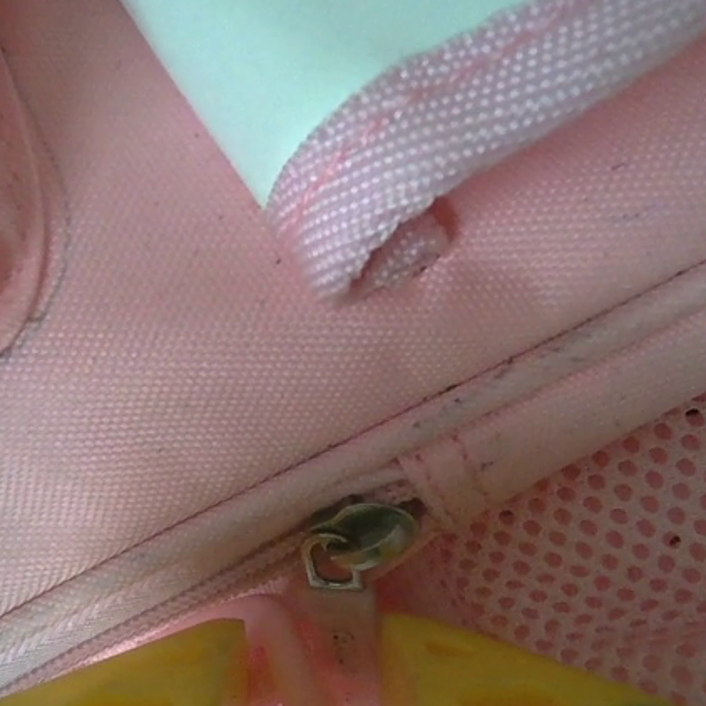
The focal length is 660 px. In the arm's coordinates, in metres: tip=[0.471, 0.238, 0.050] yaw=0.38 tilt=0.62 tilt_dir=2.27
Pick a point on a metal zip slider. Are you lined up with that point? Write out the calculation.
Metal zip slider: at (353, 542)
Spot straight below the gripper: (313, 650)
Error right in the image ≈ 0.008 m
Error up in the image ≈ 0.016 m
Image right, in the arm's axes = (cos(yaw), sin(yaw)) = (cos(0.38), sin(0.38)) = (0.929, 0.371)
Image up, in the arm's axes = (-sin(yaw), cos(yaw)) = (-0.371, 0.929)
Move = error right × image right + error up × image up = 0.008 × (0.929, 0.371) + 0.016 × (-0.371, 0.929) = (0.001, 0.018) m
Goal = tip + move = (0.471, 0.238) + (0.001, 0.018) = (0.472, 0.256) m
Distance to move = √(0.001² + 0.018²) = 0.018 m
Lined up (within 0.02 m)? 0.018 < 0.02, so yes
